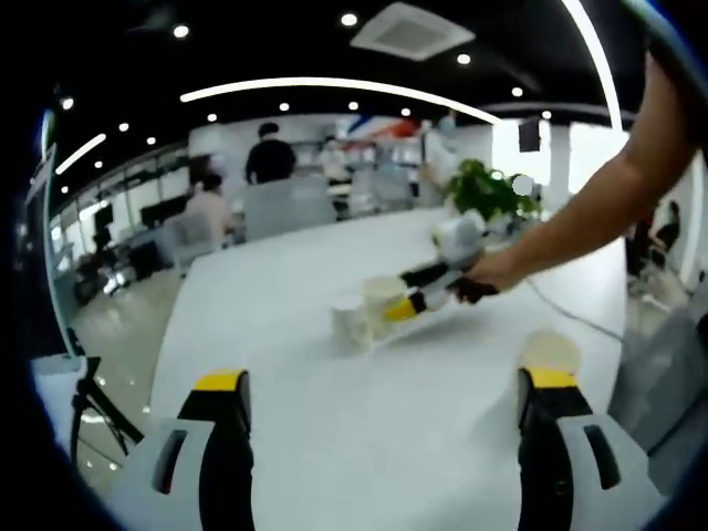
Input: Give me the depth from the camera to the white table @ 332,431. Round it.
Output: 0.22 meters
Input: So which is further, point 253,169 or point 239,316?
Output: point 253,169
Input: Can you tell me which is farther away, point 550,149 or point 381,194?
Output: point 550,149
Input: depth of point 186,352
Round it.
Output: 0.32 meters
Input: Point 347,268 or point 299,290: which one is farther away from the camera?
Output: point 347,268
